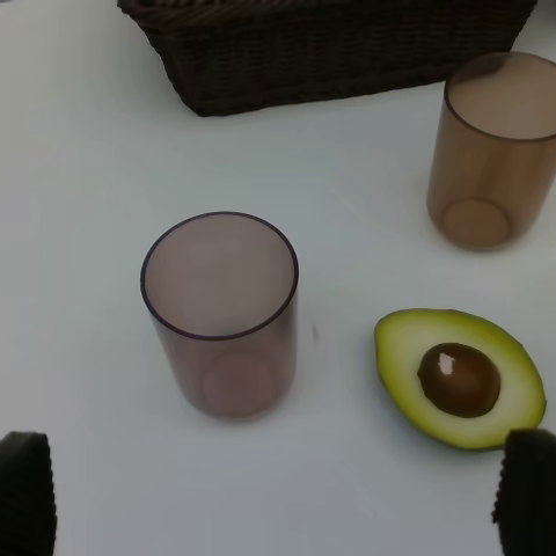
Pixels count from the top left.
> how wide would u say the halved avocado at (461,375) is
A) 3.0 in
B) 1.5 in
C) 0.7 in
A) 3.0 in
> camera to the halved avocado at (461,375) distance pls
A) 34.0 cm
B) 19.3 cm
A) 34.0 cm
